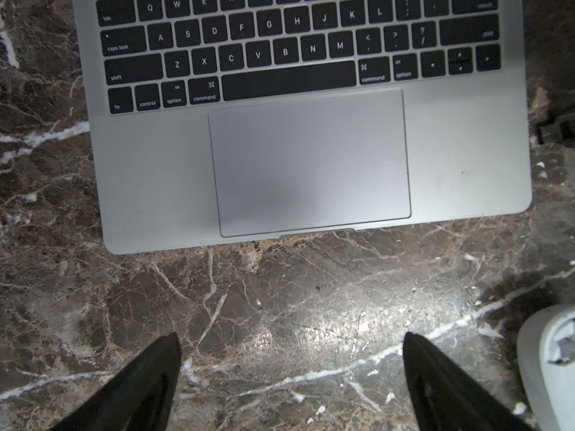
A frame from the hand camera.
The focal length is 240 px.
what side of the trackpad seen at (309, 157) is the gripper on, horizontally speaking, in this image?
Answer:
left
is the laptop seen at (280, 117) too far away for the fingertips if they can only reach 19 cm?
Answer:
No
